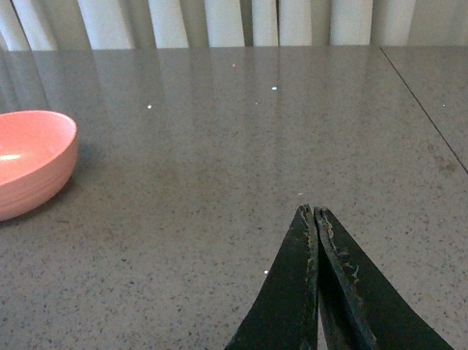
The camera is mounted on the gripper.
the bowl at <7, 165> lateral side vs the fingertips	Left
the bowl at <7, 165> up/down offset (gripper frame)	6 inches down
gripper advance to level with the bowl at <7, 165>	9 inches
